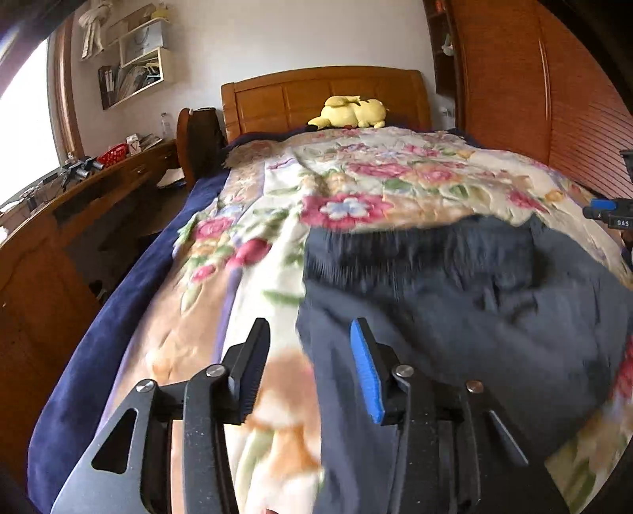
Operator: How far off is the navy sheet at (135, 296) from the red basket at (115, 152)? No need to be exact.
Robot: That's roughly 125 centimetres.
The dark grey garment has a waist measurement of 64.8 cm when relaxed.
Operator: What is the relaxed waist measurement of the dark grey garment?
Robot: 64.8 cm
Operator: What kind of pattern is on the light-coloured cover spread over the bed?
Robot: Floral
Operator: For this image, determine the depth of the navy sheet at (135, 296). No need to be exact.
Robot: Maybe 33 centimetres.
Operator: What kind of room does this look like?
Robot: It looks like a bedroom with wooden furniture.
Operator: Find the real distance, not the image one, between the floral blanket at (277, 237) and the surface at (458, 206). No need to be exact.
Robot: That's roughly 39 centimetres.
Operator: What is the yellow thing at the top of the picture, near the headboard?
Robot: A plush toy
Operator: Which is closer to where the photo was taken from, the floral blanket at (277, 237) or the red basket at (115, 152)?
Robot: Pretty sure it's the floral blanket.
